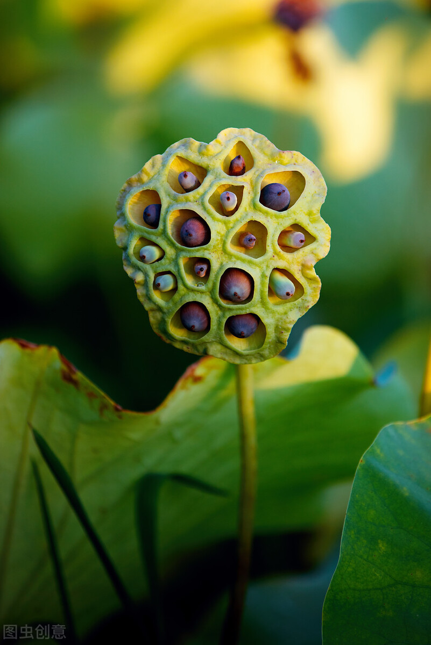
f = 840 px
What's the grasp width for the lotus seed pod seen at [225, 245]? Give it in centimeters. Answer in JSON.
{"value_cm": 10.0}

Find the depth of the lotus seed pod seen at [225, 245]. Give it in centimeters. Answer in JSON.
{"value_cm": 36.0}

